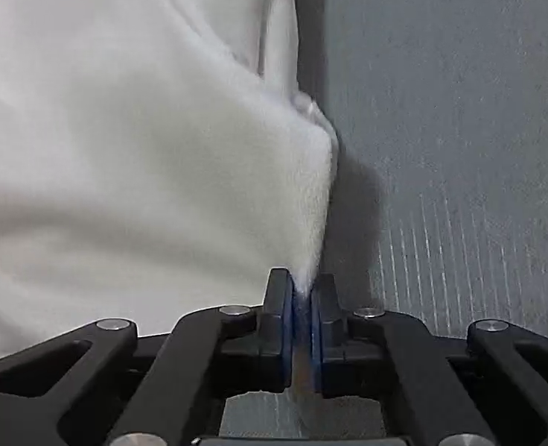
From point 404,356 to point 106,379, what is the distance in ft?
0.15

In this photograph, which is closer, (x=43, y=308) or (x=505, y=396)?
(x=505, y=396)

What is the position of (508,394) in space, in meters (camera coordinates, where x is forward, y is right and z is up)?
(0.075, 0.034, -0.026)

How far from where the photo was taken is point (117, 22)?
19.1 centimetres

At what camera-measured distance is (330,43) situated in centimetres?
20.7

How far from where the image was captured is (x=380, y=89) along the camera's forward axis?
19.4 cm

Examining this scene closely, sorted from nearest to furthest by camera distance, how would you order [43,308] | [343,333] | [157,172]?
[343,333] < [157,172] < [43,308]

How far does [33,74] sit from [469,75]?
0.562ft

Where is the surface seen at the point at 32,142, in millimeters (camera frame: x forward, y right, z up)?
(200, -93, 29)

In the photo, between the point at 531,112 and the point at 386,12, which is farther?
the point at 386,12

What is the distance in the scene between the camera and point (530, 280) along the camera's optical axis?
0.519 ft

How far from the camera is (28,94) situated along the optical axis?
0.21m

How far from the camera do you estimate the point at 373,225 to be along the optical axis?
0.18 meters

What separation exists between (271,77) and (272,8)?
0.098ft

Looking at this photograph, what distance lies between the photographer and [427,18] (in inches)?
7.61

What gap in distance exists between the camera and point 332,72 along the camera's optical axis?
0.20 m

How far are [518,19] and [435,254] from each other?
0.09 metres

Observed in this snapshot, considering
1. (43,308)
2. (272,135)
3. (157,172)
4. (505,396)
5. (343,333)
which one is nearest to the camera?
(505,396)

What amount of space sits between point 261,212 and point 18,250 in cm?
11.5

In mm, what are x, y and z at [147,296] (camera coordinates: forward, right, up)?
(164, -38, -22)

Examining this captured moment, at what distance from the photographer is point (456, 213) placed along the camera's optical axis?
0.567 feet

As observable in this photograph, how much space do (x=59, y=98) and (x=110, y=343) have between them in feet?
0.46

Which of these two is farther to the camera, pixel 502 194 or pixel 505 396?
pixel 502 194
